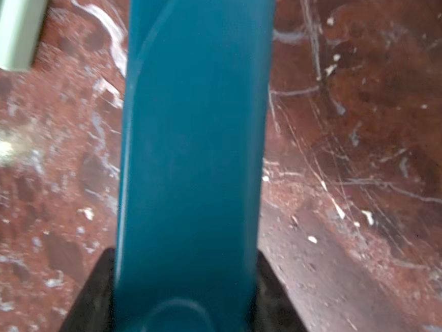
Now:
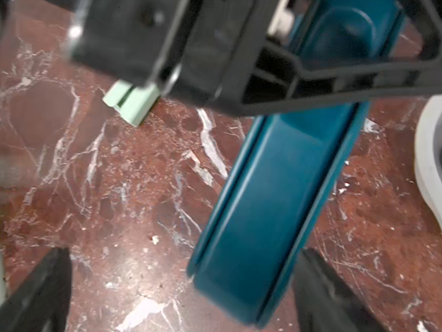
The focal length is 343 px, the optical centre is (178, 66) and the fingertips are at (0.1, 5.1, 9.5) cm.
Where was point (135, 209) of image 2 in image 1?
[56, 180]
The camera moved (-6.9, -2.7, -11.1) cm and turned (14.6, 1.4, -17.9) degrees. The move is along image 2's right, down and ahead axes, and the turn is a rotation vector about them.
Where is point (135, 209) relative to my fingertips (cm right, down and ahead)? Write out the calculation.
In image 1: (56, 180)
Lens distortion: small
With the camera's turn undone = (56, 180) rotated by (-14.6, -1.4, 17.9) degrees = (-15, 236)
Shift in x = -15 - 135 = -150 px
Pixels from centre = -15 - 178 = -193 px
Depth = (focal length * move right - pixels from centre * move ahead) / shift = (343 * (-6.9) - (-193) * (-11.1)) / (-150) = (-2366.7 - 2142.3) / (-150) = -4509 / (-150) = 30.1 cm
Right of the camera: about -3.8 cm
Down from the camera: about 11.6 cm
Offset = (right, down, depth) - fingertips = (-3.8, 11.6, 30.1) - (0.1, 5.1, 9.5) = (-3.9, 6.5, 20.6) cm
Between the fingers? no
